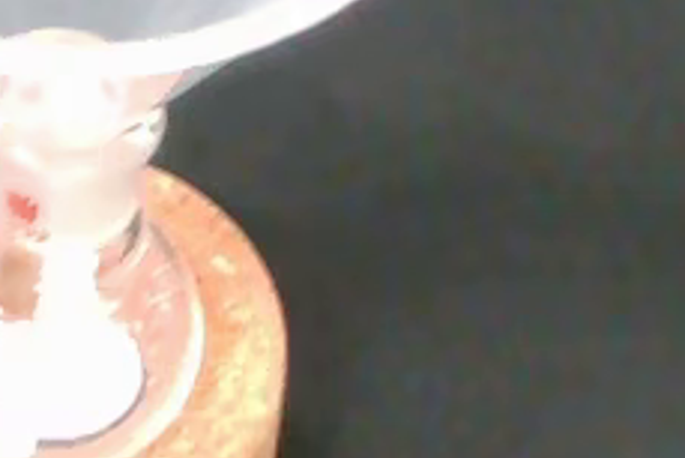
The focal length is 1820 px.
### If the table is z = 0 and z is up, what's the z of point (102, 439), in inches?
It's 1.3 inches up.

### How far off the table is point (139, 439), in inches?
It's 1.3 inches up.

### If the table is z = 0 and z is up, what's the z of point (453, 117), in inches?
Its height is 0.0 inches.

